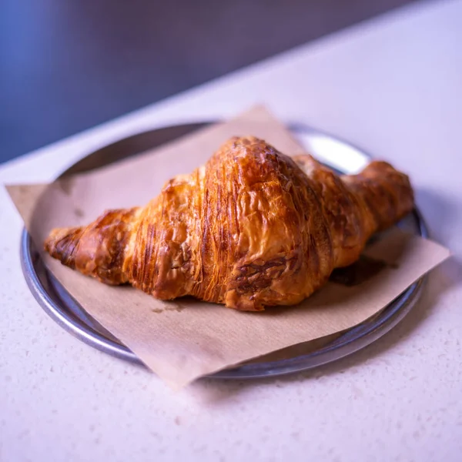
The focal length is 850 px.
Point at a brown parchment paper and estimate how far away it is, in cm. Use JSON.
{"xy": [198, 322], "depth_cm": 40.0}
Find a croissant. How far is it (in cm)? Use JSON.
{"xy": [239, 229], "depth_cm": 39.1}
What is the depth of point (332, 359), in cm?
37.4
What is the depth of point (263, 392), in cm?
37.3
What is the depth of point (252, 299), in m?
0.399
